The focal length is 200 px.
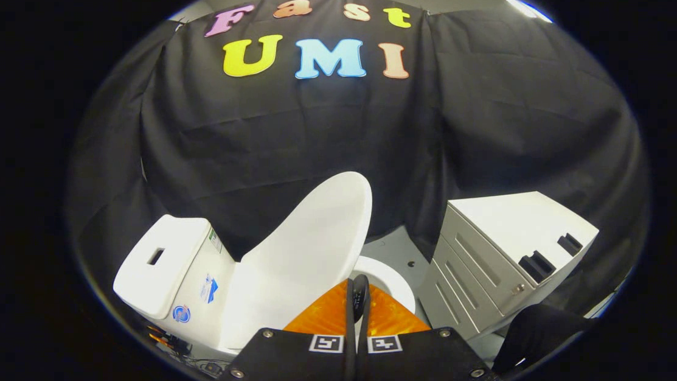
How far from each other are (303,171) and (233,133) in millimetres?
449

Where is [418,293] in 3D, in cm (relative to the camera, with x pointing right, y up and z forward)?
(34.2, -52.2, 71.5)

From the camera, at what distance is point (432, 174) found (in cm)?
122.1

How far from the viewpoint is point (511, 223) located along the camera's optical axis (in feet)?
1.151

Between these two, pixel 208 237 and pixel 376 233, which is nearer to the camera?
pixel 208 237

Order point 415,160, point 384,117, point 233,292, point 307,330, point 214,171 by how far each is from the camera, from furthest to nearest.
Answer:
point 415,160, point 384,117, point 214,171, point 233,292, point 307,330

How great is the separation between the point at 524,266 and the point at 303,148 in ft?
3.372

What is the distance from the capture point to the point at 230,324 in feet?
0.931

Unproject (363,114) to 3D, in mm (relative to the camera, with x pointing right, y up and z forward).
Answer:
(126, 479, 1019)

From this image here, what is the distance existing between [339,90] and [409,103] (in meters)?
0.441

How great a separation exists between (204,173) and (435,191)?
1430 mm

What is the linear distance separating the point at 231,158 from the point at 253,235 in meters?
0.535

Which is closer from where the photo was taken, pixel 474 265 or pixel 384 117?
pixel 474 265

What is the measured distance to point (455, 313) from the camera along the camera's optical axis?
1.308 feet

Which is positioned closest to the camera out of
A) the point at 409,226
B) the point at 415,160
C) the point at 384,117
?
the point at 384,117

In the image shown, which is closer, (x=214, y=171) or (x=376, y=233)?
(x=214, y=171)

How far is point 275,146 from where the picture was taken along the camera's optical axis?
967 mm

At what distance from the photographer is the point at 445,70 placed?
880 mm

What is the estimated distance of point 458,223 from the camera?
1.536 feet

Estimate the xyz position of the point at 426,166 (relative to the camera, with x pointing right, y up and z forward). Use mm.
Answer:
(577, 190, 1227)

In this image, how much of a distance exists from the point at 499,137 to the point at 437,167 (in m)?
0.503

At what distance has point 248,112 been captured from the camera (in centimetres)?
87.5

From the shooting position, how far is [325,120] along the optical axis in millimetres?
981
